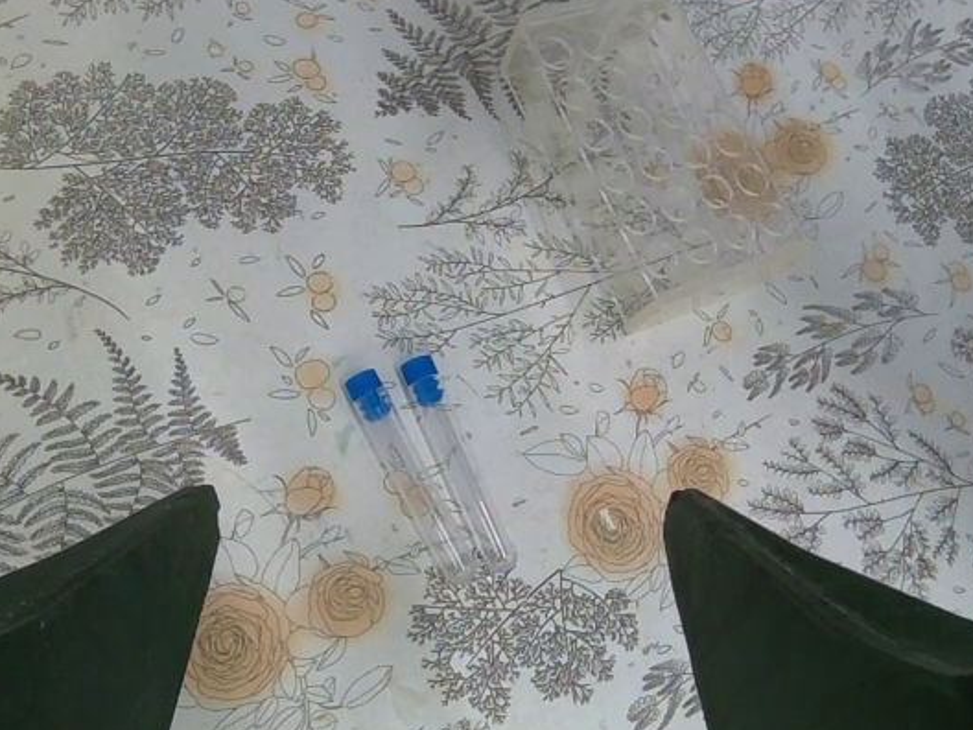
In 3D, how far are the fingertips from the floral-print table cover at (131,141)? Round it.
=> about 23 cm
